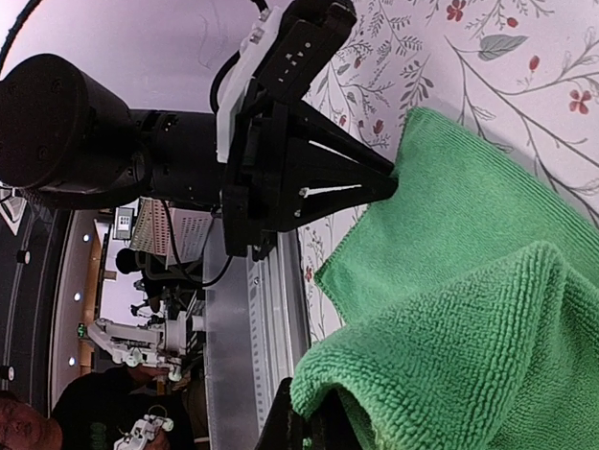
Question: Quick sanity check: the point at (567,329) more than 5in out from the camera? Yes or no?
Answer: no

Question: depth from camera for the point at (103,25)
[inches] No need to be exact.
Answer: 15in

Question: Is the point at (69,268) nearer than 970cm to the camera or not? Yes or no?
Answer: yes

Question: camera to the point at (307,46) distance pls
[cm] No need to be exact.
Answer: 12cm

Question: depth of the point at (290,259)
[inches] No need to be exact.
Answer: 14in

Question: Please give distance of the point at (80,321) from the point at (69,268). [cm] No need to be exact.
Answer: 85cm

